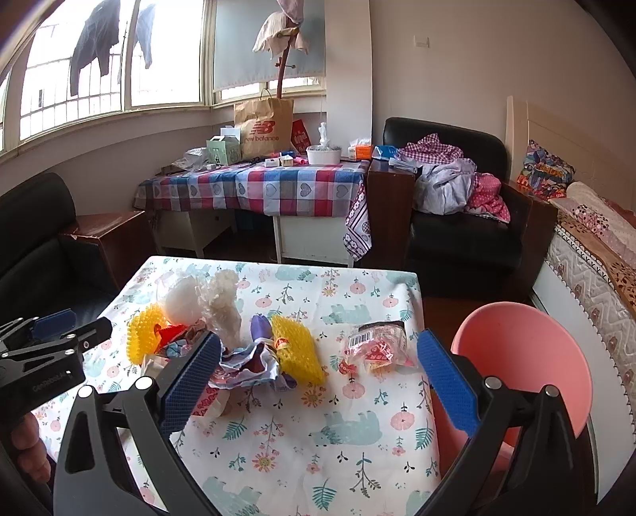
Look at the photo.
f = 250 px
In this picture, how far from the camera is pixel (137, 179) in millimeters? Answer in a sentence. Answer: From the lens, pixel (137, 179) is about 1121 mm away.
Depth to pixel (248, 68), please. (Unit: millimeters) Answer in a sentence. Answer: Pixel (248, 68) appears at a camera distance of 1345 mm.
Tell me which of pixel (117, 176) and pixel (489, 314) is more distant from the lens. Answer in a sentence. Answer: Looking at pixel (117, 176) and pixel (489, 314), the one further back is pixel (117, 176).
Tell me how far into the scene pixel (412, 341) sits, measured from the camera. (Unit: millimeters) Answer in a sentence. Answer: Pixel (412, 341) lies at roughly 270 mm from the camera.
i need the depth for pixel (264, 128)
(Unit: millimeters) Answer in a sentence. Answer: Pixel (264, 128) sits 1197 mm from the camera.
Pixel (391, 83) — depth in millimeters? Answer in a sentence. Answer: The photo places pixel (391, 83) at a depth of 1191 mm.
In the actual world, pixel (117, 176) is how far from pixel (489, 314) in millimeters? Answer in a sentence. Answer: The distance from pixel (117, 176) to pixel (489, 314) is 1631 mm.
